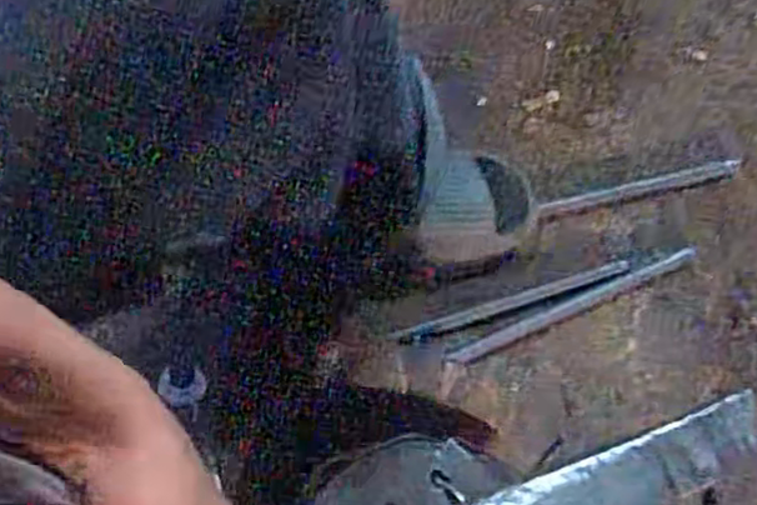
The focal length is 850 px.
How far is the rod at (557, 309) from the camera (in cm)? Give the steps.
Endpoints: (448, 362), (695, 249)
Real span ≈ 26.0 cm
Span in the image = √((695 - 448)² + (362 - 249)²) = 272 px
Depth = focal length · real span / span in the image = 850 · 26.0 / 272 = 81.2 cm
